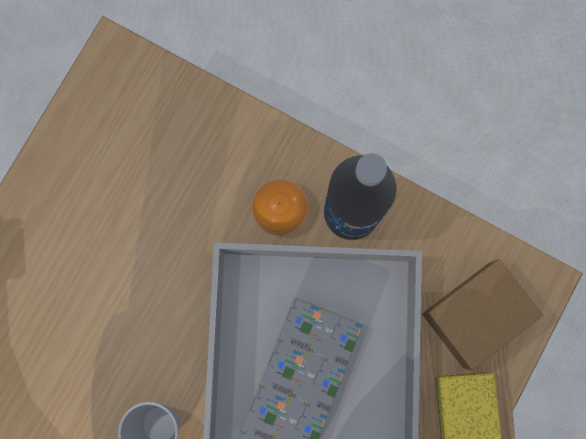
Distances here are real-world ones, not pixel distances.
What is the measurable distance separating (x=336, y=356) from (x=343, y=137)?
86.3 centimetres

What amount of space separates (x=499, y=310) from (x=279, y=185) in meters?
0.319

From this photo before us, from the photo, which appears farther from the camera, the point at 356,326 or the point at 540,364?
the point at 540,364

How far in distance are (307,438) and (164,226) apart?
336 millimetres

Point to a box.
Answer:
[301,375]

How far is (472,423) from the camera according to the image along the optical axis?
1.053 metres

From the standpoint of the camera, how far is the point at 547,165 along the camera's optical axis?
183.4 centimetres

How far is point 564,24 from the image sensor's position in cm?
187.8

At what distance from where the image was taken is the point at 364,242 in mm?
1120

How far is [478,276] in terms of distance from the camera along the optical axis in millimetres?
1054

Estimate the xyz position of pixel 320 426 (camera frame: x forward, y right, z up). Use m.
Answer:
(1.048, 0.034, -0.260)

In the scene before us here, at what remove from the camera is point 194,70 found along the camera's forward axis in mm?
1154

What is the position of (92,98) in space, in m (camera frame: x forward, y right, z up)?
(1.149, -0.275, 0.167)

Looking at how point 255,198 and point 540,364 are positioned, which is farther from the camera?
point 540,364

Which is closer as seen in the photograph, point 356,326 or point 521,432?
point 356,326

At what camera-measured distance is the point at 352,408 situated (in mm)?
1088

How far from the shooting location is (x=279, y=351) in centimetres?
106.1

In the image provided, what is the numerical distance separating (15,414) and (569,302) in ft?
3.900
